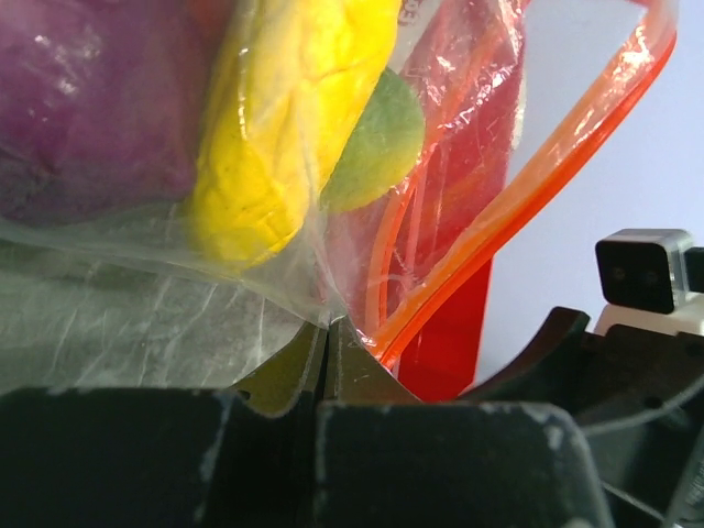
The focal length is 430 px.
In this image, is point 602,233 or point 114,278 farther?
point 602,233

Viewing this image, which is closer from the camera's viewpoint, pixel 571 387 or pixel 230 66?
pixel 230 66

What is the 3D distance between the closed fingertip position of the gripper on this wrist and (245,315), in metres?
0.129

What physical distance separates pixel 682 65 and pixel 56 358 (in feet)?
2.880

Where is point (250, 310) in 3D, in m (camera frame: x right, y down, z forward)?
(-0.062, 0.027, 0.267)

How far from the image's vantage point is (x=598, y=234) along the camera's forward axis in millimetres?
692

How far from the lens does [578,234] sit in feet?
2.319

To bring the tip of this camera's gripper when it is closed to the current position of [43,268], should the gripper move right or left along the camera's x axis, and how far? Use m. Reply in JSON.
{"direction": "left", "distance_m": 0.110}

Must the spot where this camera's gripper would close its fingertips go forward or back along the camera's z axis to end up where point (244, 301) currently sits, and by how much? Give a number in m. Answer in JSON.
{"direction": "forward", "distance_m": 0.112}

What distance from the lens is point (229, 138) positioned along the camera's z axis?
116 mm

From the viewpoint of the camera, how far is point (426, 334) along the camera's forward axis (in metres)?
0.537

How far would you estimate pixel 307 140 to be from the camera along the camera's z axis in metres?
0.123

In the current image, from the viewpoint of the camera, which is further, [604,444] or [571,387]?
[571,387]

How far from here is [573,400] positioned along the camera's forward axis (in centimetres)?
22.5

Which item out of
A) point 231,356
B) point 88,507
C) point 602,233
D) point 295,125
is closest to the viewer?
point 88,507

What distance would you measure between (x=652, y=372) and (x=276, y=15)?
0.206m

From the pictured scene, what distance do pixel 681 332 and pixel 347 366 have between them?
0.187m

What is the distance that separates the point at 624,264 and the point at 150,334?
0.258 meters

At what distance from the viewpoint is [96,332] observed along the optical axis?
18.2cm

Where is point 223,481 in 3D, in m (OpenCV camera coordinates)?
(-0.011, 0.019, 0.038)

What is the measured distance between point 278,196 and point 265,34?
43mm

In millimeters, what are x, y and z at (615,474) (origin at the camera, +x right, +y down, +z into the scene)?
(111, 87, 178)

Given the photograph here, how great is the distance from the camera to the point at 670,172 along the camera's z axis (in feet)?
2.154

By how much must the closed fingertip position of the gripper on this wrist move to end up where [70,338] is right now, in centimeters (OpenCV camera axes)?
(-10.7, 1.1, 2.4)

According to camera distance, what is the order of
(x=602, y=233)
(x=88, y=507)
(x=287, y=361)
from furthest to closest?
(x=602, y=233), (x=287, y=361), (x=88, y=507)

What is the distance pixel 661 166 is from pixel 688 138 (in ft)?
0.174

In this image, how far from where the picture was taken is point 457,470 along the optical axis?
3.0 centimetres
